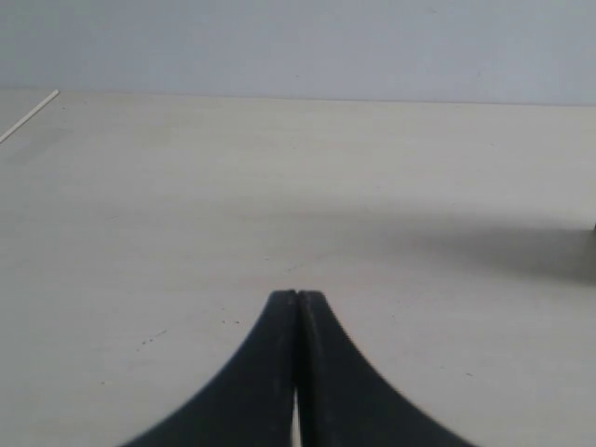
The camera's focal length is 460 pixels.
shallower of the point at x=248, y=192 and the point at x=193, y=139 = point at x=248, y=192
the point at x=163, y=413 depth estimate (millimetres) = 280
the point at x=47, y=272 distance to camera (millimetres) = 376
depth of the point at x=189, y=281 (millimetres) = 368
